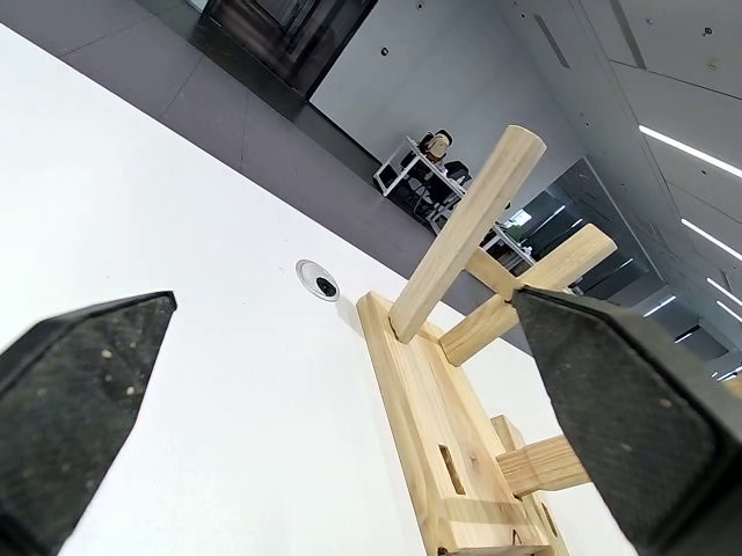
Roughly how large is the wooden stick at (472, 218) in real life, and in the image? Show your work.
Physical size: about 20.5 cm
Edge pixels: (396, 333), (530, 132)
Size in pixels = sqrt((530 - 396)^2 + (333 - 132)^2) = 242 px
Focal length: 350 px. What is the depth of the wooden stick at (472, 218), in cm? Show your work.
Depth = focal length * physical size / size in pixels = 350 * 20.5 / 242 = 29.6 cm
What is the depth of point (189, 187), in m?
0.326
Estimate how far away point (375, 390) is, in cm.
29.6
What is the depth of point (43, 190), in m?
0.216
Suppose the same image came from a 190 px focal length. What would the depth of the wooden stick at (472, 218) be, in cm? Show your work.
Depth = focal length * physical size / size in pixels = 190 * 20.5 / 242 = 16.1 cm
